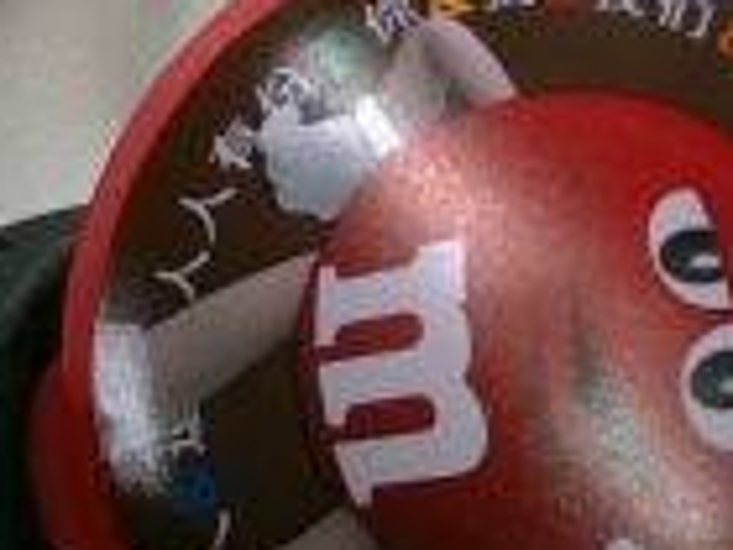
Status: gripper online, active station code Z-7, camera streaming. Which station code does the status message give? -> Z-7
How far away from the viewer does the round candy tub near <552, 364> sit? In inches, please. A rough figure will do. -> Approx. 3 in
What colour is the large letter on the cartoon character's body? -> White
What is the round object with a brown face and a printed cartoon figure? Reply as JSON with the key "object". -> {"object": "candy container"}
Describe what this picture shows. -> A blurry close-up shows a round container with a cartoon candy character and Chinese writing on its top, resting near a pale surface and a dark object.
